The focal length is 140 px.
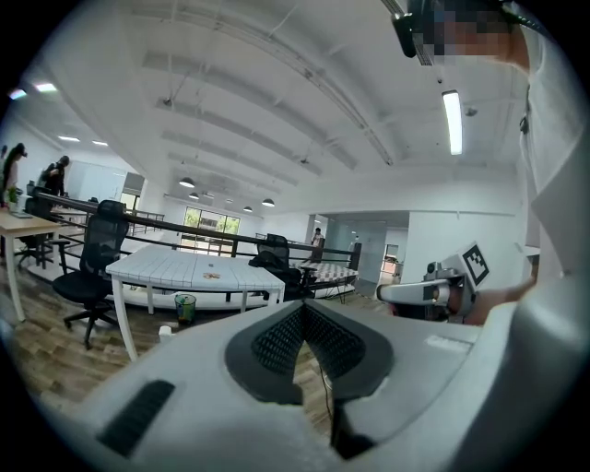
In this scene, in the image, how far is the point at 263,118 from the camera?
2716mm

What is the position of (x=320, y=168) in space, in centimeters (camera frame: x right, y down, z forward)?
(78.2, -237.8, 464.8)

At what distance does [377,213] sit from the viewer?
3.59 m

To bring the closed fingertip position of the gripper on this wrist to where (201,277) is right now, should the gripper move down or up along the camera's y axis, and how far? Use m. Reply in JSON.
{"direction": "down", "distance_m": 0.226}

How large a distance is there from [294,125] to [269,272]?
3.01 metres

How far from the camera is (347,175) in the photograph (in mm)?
4224

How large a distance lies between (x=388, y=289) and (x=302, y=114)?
11.427 ft

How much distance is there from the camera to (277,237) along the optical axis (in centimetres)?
193.5

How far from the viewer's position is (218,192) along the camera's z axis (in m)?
5.86

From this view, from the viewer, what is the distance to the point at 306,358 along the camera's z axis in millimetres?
1073

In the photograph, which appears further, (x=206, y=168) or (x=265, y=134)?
(x=206, y=168)

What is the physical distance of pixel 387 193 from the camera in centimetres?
313.3

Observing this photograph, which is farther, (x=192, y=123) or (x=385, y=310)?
(x=192, y=123)

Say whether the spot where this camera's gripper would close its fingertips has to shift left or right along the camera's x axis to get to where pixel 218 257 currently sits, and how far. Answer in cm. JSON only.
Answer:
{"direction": "left", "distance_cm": 89.0}

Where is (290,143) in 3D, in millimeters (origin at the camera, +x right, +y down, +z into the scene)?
(-215, -2638, 3583)

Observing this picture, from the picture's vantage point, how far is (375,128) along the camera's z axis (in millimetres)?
2073

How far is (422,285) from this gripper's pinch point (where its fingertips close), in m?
0.17

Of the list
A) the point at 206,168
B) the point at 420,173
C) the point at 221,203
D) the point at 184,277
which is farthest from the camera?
the point at 221,203

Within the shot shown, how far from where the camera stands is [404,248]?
4.10 m

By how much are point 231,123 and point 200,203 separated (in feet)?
13.46

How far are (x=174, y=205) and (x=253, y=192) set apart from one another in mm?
3765

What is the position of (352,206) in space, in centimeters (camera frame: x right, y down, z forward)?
(160.7, -83.2, 393.6)

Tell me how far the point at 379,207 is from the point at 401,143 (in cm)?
163.6

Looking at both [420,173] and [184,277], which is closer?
[184,277]

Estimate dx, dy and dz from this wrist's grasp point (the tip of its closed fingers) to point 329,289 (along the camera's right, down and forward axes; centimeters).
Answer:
(63.2, 105.8, 260.7)

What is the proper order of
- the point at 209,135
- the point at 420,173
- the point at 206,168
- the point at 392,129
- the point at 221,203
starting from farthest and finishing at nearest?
1. the point at 221,203
2. the point at 206,168
3. the point at 209,135
4. the point at 420,173
5. the point at 392,129

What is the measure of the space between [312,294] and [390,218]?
3672 mm
